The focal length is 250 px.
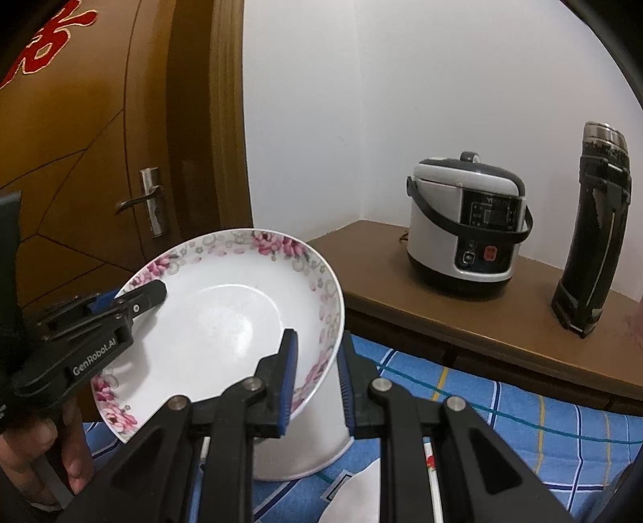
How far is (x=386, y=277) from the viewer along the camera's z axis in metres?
0.412

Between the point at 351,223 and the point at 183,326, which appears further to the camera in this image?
the point at 351,223

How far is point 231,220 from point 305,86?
34.4cm

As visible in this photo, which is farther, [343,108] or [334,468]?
[343,108]

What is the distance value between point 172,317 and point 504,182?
0.405m

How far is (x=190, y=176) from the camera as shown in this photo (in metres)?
0.398

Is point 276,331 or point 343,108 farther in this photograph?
point 343,108

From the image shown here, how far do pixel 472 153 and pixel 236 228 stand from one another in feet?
1.336

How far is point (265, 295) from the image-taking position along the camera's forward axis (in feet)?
0.555

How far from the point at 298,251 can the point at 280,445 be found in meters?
0.190

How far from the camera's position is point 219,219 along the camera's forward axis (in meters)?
0.378

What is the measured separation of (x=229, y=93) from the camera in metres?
0.301

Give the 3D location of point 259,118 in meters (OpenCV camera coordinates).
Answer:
(-0.098, -0.280, 0.369)

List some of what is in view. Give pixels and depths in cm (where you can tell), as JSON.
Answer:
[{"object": "tall black flask", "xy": [595, 229]}, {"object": "white rice cooker", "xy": [466, 225], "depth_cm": 28.2}, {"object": "brown side table", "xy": [462, 322], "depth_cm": 28.8}]

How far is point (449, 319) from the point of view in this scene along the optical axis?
11.66 inches

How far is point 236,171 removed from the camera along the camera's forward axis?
36.6 centimetres

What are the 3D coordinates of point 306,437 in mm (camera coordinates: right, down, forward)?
(-9, 166, 210)

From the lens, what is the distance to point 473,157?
27.8cm
